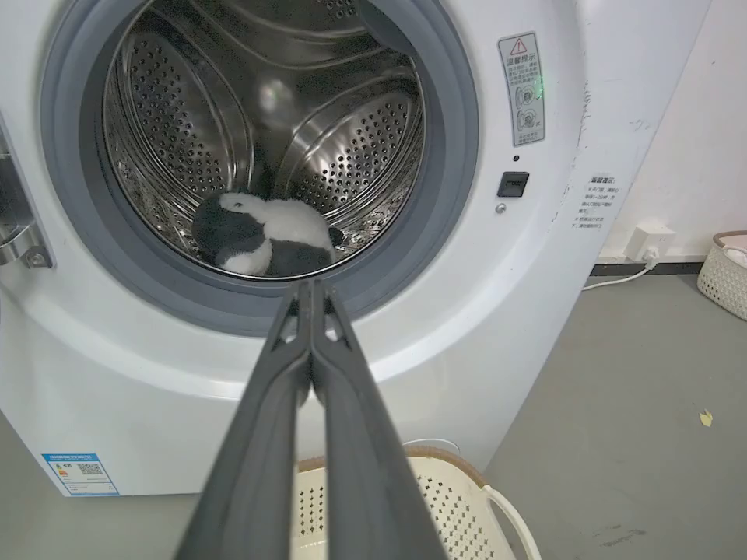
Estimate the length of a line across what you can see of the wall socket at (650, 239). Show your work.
True span ≈ 11.1 cm
Opposite edges: (640, 261), (659, 223)
Apparent span = sqrt((659 - 640)^2 + (261 - 223)^2) = 42 px
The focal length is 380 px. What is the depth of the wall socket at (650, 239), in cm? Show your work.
Depth = focal length * true span / apparent span = 380 * 11.1 / 42 = 100.4 cm
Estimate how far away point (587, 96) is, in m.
0.264
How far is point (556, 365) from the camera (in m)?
0.784
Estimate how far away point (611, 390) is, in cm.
73.5
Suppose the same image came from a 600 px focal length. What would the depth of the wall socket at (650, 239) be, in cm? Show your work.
Depth = focal length * true span / apparent span = 600 * 11.1 / 42 = 158.6 cm
